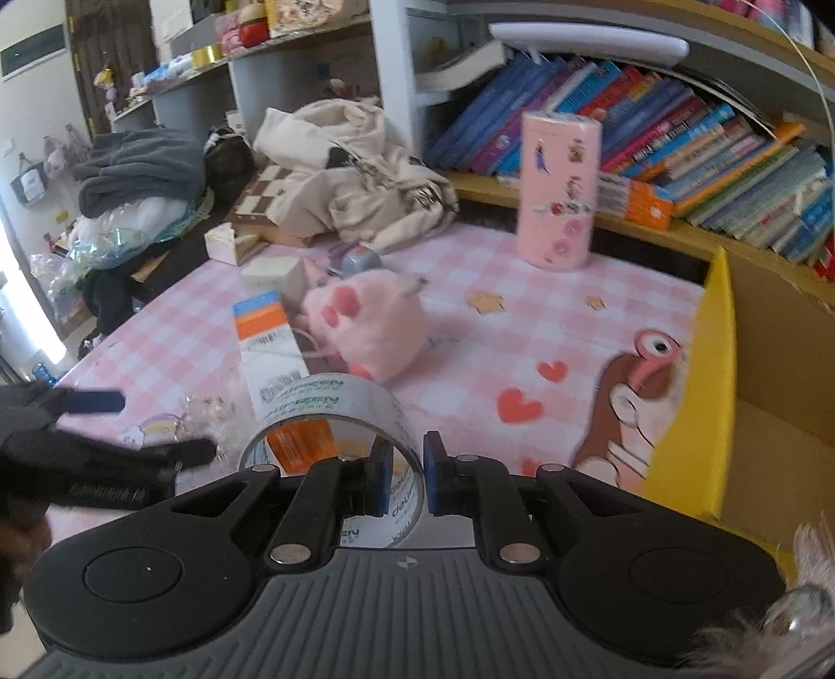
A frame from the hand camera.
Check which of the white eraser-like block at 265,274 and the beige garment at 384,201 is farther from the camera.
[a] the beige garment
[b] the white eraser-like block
a
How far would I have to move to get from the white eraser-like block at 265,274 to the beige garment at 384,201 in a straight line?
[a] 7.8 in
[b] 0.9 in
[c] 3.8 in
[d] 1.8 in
a
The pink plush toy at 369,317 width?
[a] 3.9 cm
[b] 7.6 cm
b
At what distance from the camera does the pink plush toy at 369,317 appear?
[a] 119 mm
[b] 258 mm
b
